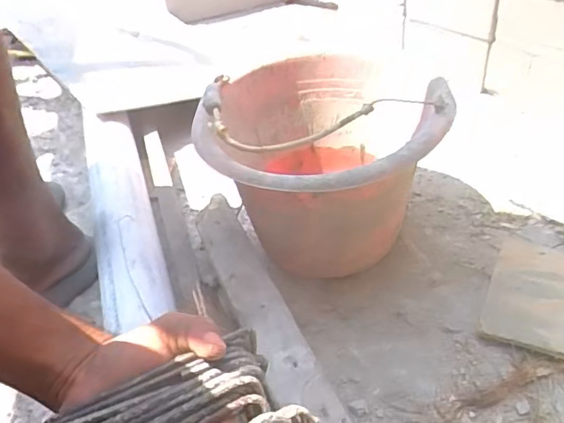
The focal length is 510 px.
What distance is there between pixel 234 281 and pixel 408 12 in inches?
30.36

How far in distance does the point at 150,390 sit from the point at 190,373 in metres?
0.03

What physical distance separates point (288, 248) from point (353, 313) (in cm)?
10.3

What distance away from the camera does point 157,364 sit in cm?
34.1

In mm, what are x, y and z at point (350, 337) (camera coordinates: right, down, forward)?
(73, 135, 547)

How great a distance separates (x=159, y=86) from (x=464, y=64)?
0.60m

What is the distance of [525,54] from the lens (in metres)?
0.86

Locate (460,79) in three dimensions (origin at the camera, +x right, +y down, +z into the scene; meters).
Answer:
(0.345, -0.254, 0.992)

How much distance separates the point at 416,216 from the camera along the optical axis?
0.69 metres

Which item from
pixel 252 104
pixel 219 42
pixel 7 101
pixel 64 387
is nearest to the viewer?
pixel 64 387

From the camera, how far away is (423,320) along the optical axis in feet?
1.83

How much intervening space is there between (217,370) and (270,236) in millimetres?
264

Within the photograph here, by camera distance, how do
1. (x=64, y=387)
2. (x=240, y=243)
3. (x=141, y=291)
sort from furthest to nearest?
(x=240, y=243), (x=141, y=291), (x=64, y=387)

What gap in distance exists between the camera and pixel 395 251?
25.06 inches

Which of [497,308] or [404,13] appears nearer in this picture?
[497,308]

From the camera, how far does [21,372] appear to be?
0.34 metres

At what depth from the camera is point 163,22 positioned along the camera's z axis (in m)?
1.32

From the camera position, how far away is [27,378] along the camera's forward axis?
338 millimetres

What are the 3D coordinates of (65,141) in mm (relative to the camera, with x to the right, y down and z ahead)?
(-383, -123, 909)

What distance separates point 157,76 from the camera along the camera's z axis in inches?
40.63

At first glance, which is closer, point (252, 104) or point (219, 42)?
point (252, 104)

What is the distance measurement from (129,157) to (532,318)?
21.28 inches

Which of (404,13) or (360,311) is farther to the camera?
(404,13)
